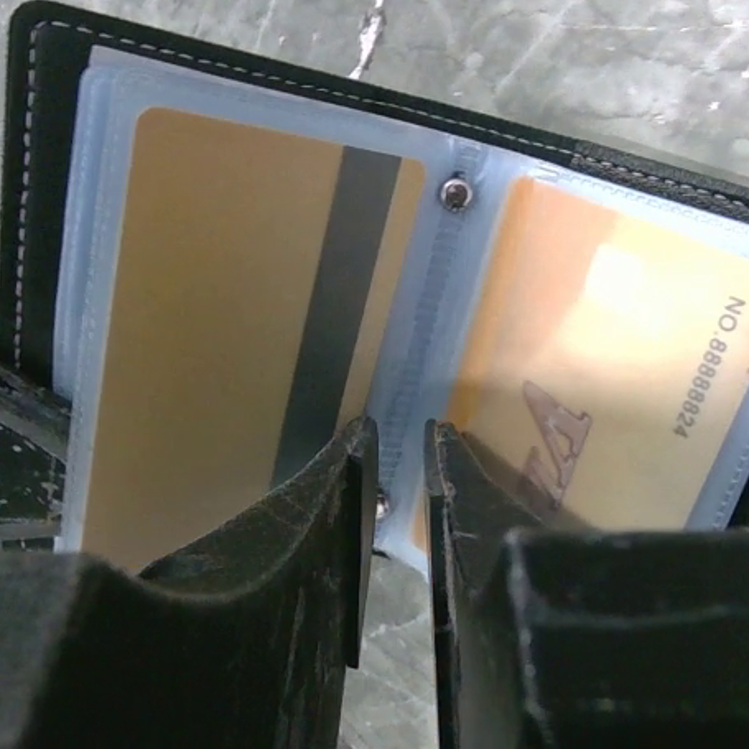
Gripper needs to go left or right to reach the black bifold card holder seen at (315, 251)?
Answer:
Left
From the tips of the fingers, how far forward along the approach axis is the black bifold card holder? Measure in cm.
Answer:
1.3 cm
